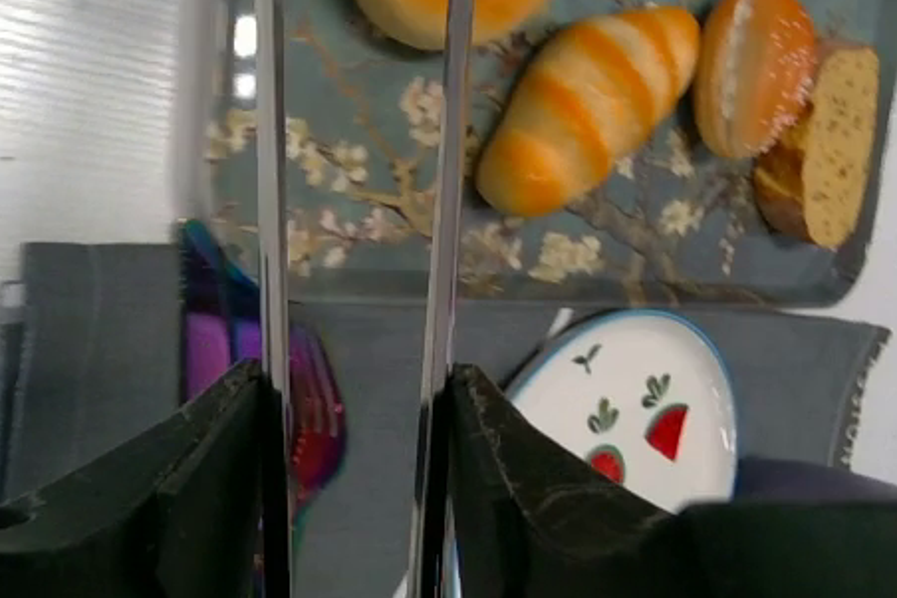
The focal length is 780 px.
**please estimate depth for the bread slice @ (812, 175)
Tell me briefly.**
425 mm, roughly.

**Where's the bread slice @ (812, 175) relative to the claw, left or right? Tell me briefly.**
Should be right.

